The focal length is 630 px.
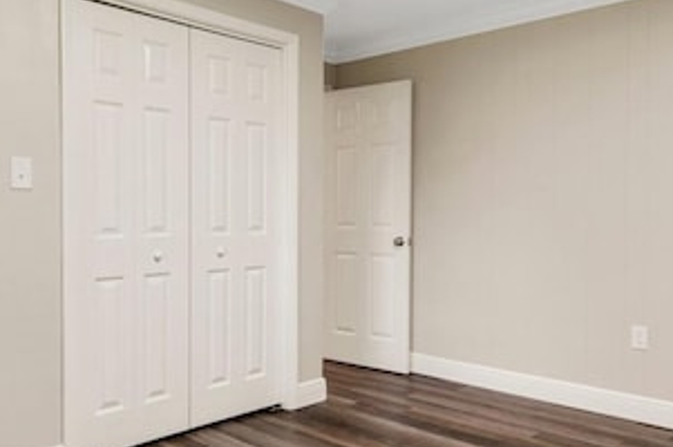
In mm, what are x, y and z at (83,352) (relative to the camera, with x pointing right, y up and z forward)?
(-1107, -556, 2800)

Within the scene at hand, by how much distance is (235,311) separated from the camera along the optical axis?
3.49 meters

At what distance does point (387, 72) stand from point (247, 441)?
9.11 ft

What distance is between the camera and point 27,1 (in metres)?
2.54

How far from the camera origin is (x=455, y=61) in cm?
424

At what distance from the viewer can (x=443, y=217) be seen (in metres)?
4.34

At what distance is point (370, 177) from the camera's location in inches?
181

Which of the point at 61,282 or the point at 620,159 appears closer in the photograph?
the point at 61,282

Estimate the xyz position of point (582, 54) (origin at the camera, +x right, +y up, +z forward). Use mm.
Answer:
(1451, 1003, 3655)

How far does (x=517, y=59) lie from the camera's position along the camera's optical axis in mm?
3932

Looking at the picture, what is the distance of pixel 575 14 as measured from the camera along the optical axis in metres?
3.67

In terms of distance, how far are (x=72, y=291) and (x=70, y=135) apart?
67 centimetres

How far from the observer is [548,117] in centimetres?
381

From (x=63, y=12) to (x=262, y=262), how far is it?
1656mm

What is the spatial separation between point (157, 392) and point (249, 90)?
1.64 meters

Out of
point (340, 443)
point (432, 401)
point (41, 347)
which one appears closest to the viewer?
point (41, 347)

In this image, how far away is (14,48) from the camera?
2513mm

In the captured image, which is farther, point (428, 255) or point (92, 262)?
point (428, 255)

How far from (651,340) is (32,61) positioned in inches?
132

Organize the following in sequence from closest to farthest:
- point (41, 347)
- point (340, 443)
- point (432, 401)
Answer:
point (41, 347) < point (340, 443) < point (432, 401)

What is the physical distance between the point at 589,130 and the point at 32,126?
294 centimetres

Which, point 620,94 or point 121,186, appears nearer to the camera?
point 121,186

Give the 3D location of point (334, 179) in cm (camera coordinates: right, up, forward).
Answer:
(-2, 34, 480)
